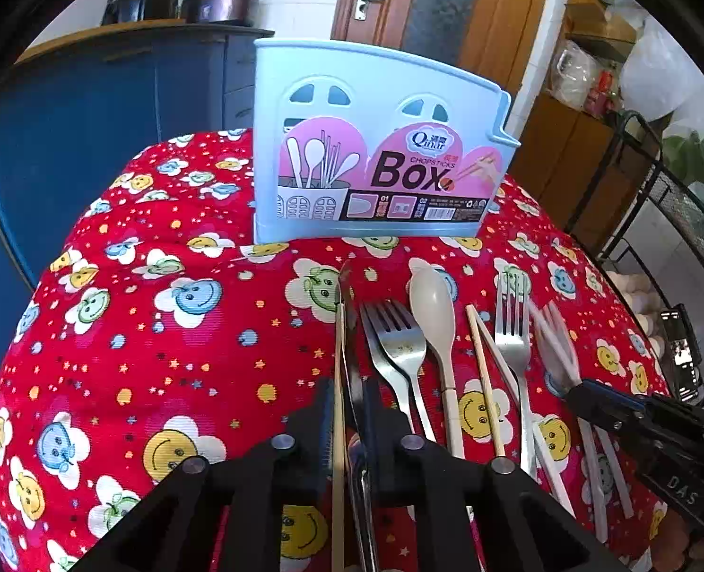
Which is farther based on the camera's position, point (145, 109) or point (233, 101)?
point (233, 101)

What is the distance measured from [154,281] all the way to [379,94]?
16.6 centimetres

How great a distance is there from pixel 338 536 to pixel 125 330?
0.469 ft

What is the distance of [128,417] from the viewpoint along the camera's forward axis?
9.6cm

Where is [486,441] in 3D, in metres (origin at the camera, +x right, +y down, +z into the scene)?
(0.067, 0.075, 0.118)

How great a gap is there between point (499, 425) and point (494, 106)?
189mm

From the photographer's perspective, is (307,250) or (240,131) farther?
(240,131)

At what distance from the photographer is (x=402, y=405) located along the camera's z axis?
12.6 cm

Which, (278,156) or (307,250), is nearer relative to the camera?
(278,156)

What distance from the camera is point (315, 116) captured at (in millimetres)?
136

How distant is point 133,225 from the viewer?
0.195 m

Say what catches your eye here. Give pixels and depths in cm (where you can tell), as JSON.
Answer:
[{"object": "dark knife", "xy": [350, 307], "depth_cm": 15.6}, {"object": "blue cabinet", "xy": [73, 151]}, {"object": "metal fork", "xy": [398, 335], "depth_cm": 14.3}, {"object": "wooden chopstick", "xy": [339, 355], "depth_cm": 13.6}, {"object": "beige spoon", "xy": [431, 302], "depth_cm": 16.4}]

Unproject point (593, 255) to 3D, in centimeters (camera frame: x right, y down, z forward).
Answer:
(68.3, -10.5, 61.8)

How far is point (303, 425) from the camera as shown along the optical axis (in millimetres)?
86

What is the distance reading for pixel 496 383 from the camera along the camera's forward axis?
0.475ft

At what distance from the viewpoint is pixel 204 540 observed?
0.043 m

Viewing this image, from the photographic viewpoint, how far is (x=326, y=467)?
0.070 meters

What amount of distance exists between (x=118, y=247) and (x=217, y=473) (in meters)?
0.198
